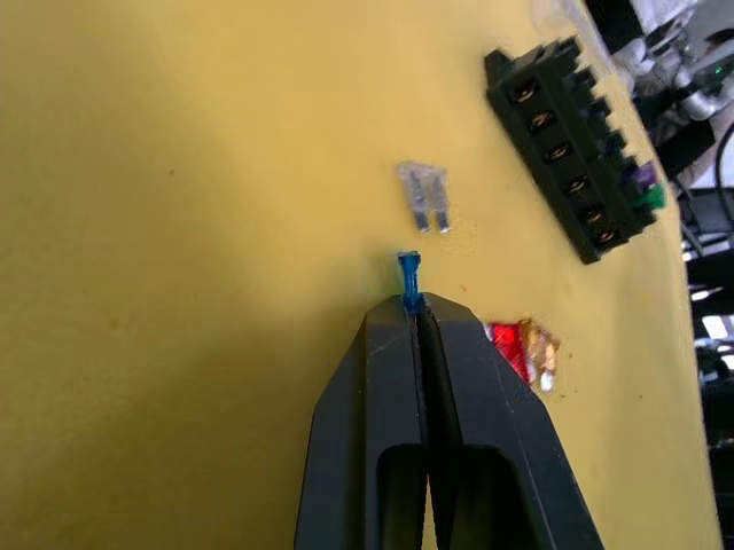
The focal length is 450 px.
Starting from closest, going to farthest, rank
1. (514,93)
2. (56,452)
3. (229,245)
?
(56,452) < (229,245) < (514,93)

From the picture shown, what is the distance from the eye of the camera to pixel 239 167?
3.49 inches

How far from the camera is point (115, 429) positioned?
6.2cm

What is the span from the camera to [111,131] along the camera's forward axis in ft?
0.241

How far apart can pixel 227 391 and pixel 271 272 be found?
0.024 m

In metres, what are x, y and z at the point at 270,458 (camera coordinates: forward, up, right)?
(0.073, -0.030, -0.016)

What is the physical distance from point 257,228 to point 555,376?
0.114 metres

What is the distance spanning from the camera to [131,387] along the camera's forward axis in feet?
0.211

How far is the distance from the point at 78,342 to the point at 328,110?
7.8cm

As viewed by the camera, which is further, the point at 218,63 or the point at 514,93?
the point at 514,93

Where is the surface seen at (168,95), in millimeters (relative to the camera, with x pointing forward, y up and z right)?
(83, 33, -37)

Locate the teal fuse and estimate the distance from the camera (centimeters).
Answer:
[407, 276], 10.3 centimeters

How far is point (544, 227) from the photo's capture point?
0.621ft

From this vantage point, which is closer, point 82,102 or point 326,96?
point 82,102

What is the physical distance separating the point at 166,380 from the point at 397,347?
0.036 m

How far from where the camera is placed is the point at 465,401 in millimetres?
63

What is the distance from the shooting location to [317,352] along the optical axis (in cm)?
8.7

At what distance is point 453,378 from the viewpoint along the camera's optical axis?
67 millimetres
